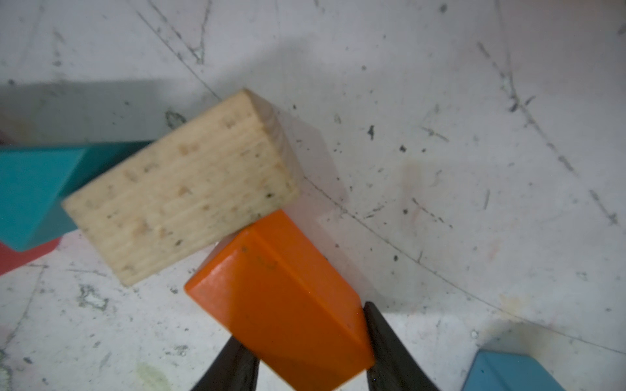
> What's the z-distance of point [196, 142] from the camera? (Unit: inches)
2 inches.
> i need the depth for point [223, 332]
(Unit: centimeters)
11 centimeters.
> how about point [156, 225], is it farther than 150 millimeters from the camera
No.
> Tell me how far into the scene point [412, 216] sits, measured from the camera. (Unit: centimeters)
9 centimeters.
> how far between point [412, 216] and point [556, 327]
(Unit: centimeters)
9 centimeters.
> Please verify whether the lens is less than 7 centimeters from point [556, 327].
No.
